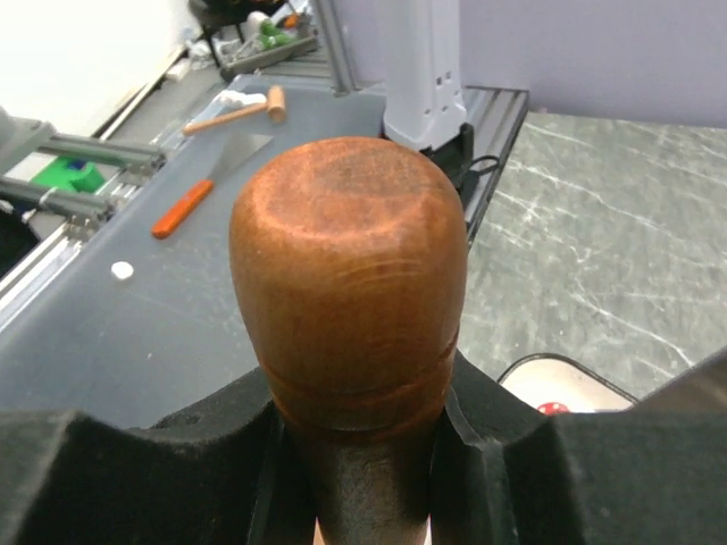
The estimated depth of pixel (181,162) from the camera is 78.8 centimetres.
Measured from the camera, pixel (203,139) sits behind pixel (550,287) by 32.3 centimetres.
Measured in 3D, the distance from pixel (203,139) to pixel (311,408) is 83.1 centimetres.
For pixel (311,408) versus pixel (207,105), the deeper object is pixel (207,105).
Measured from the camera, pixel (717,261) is 47.2 centimetres away.
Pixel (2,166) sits 83.0 centimetres from the camera.
